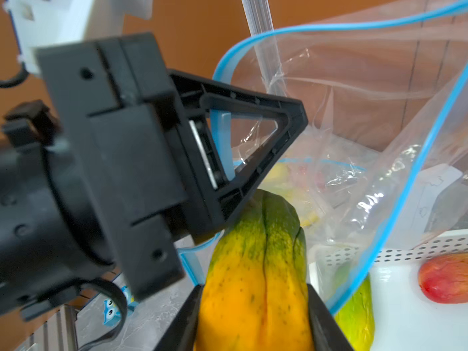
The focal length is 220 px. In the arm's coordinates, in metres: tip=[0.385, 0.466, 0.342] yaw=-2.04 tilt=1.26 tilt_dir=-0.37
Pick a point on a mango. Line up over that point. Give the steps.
Mango: pixel (253, 250)
Spot straight below the gripper: (255, 296)
Gap right in the picture ~ 0.005 m
Gap up in the picture ~ 0.010 m
Picture right, in the arm's axes = (cos(yaw), sin(yaw)) = (cos(-2.04), sin(-2.04)) = (-0.452, -0.892)
Picture up, in the arm's axes = (-sin(yaw), cos(yaw)) = (0.892, -0.452)
Move = gap right * picture right + gap up * picture up = 0.005 * (-0.452, -0.892) + 0.010 * (0.892, -0.452) = (0.007, -0.009) m
New position = tip + move = (0.385, 0.466) + (0.007, -0.009) = (0.392, 0.457) m
Distance to move = sqrt(0.007**2 + (-0.009)**2) = 0.011 m
Already lined up (within 0.02 m)? 0.011 < 0.02, so yes
